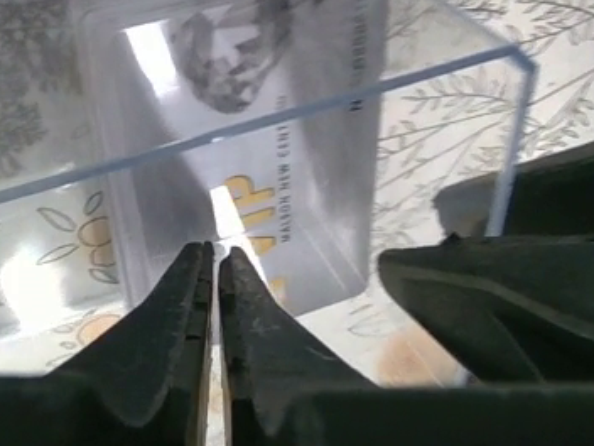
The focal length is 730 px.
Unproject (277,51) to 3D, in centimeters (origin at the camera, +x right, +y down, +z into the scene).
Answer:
(-0.4, -3.1, 13.0)

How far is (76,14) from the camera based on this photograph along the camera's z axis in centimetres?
13.4

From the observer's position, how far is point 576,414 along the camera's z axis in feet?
0.114

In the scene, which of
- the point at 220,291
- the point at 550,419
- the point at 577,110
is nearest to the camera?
the point at 550,419

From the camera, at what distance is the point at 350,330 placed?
0.803 feet

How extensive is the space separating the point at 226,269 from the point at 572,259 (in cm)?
5.6

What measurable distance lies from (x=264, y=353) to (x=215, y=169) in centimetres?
5.7

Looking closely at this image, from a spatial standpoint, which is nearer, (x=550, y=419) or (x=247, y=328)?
(x=550, y=419)

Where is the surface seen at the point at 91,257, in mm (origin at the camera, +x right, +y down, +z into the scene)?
(-51, 9, 178)

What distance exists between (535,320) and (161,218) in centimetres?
7.6

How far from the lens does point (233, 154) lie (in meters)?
0.136

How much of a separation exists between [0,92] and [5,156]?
0.016 m

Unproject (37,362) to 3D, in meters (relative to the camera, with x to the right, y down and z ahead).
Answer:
(-0.070, 0.038, 0.193)

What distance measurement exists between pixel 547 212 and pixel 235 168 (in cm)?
5.7

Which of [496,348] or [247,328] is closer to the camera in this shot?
[247,328]

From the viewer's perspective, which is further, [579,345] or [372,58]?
[372,58]

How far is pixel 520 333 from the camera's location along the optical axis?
115 mm

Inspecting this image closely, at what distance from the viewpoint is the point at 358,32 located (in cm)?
13.5

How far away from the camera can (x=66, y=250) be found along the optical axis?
173 millimetres

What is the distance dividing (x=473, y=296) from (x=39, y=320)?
115 millimetres

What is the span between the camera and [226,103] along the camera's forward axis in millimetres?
131

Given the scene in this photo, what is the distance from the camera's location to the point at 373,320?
0.247 metres

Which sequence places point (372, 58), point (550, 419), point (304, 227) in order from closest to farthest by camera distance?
point (550, 419) < point (372, 58) < point (304, 227)
